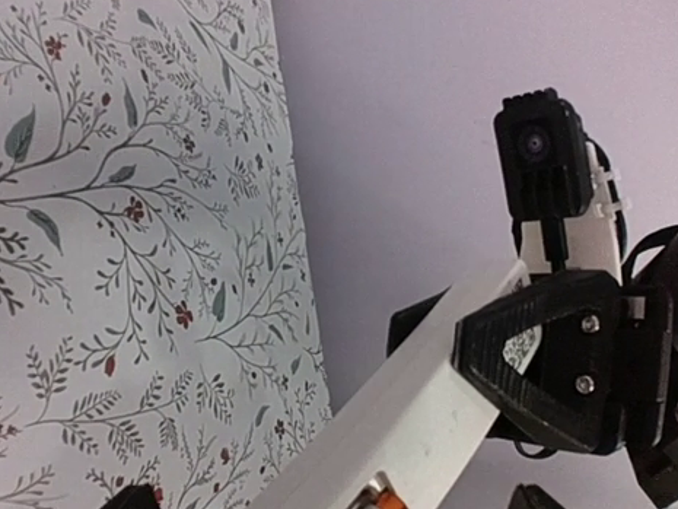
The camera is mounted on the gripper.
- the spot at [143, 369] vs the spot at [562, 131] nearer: The spot at [562, 131]
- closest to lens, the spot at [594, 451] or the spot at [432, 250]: The spot at [594, 451]
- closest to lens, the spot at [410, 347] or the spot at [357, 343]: The spot at [410, 347]
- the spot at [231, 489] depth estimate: 12.6 inches
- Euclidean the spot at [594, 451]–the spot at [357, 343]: 18.2 inches
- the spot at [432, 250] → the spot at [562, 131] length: 16.1 inches
